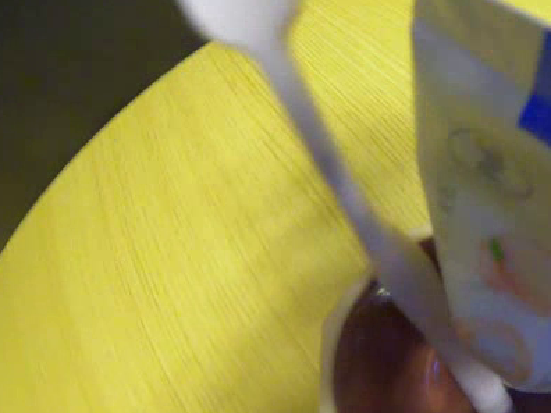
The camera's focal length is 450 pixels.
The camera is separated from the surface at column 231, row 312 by 220 millimeters.
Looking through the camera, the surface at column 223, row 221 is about 246 millimeters away.
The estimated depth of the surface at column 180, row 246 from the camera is 256 millimeters.
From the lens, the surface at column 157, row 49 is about 338 millimeters away.
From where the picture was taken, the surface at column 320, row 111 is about 244 millimeters away.
